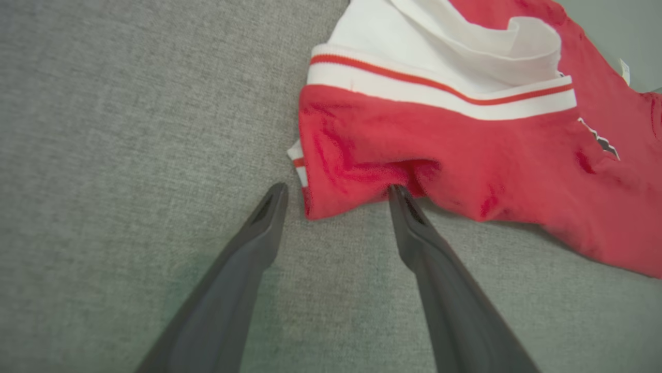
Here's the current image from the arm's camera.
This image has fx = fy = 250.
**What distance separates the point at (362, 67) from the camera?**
about 0.107m

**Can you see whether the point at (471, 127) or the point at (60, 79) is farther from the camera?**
the point at (471, 127)

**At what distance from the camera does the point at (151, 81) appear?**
about 0.091m

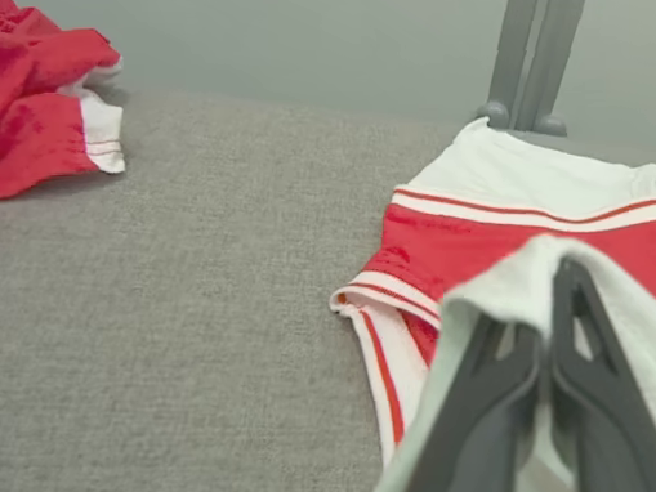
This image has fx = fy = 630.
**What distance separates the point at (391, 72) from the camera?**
about 0.695m

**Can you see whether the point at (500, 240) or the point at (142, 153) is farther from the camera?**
the point at (142, 153)

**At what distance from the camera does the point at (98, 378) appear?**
about 0.235m

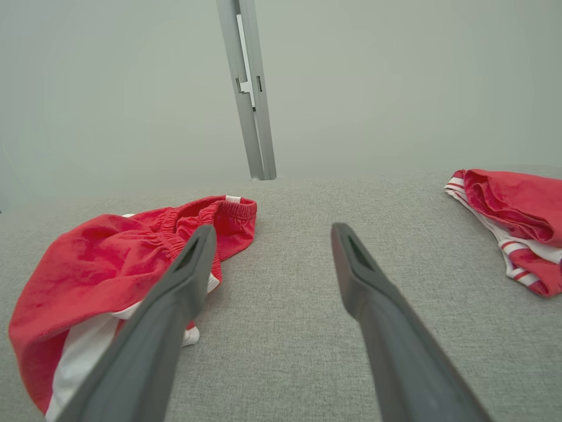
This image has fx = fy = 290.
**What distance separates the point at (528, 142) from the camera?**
about 0.702m

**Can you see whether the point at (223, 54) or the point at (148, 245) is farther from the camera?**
the point at (223, 54)

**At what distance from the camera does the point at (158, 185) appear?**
about 0.857m

